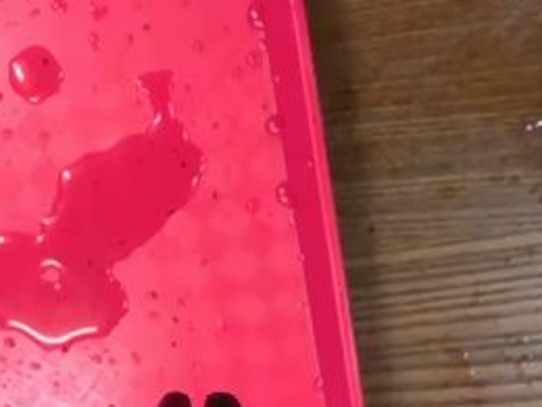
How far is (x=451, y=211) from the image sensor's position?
0.801 ft

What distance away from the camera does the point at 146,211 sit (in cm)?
24.4

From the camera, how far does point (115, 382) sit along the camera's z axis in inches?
10.47

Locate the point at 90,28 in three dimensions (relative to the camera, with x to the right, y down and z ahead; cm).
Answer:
(-6.2, -6.0, 22.4)

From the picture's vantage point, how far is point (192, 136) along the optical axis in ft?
0.772

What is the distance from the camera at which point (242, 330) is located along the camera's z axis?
10.17 inches

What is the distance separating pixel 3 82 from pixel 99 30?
0.131ft

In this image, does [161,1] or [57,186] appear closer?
[161,1]

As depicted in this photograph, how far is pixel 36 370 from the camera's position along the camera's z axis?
0.265 m

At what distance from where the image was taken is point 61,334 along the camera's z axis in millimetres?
260

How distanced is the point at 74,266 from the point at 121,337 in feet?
0.111

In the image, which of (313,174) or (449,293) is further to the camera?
(449,293)

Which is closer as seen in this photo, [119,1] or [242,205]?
[119,1]

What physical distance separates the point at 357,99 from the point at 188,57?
0.193ft

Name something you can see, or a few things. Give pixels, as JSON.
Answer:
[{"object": "water puddle", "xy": [84, 228]}]

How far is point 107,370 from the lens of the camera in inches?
10.41

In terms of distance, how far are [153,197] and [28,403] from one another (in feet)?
0.343

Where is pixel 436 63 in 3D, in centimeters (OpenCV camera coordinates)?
(5.4, -4.6, 22.8)
